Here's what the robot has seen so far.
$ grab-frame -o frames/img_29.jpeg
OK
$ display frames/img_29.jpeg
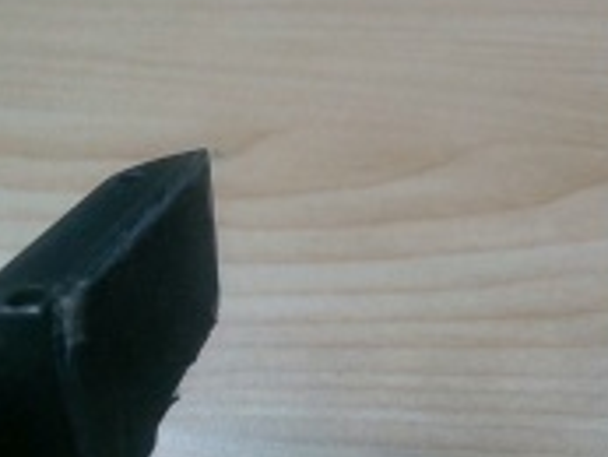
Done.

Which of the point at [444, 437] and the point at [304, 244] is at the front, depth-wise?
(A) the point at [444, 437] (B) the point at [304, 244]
A
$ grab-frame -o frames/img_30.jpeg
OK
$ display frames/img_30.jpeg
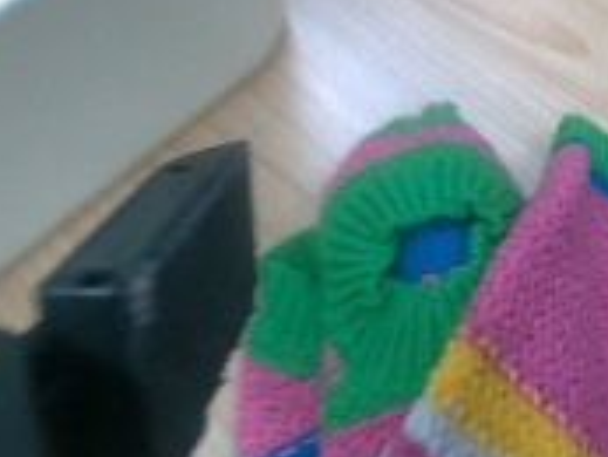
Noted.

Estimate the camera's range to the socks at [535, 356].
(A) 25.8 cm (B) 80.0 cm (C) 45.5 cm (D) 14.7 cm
D
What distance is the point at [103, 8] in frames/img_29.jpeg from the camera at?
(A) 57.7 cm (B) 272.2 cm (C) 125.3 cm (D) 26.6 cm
D
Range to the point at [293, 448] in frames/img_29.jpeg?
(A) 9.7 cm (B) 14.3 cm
B
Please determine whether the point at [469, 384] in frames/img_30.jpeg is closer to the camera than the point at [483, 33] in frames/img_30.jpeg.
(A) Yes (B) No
A
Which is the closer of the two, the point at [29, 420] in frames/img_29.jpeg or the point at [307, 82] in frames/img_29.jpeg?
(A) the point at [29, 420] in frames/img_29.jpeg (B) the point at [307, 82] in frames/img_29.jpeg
A
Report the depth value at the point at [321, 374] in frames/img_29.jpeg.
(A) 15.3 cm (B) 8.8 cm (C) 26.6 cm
A
